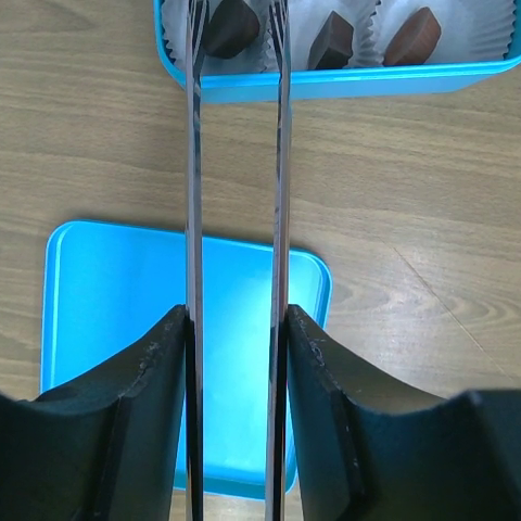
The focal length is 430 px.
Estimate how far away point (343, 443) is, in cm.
6.7
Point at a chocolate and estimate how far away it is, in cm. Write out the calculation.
Pixel: (413, 46)
Endpoints: (399, 31), (430, 55)
Apparent size = √((430 - 399)² + (55 - 31)²) = 39 px
Physical size ≈ 2.2 cm
Depth = focal length × physical size / apparent size = 430 × 2.2 / 39 = 24.3 cm
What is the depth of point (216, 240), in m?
0.276
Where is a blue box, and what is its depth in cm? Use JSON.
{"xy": [318, 87], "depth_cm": 22.3}
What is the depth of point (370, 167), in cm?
26.7
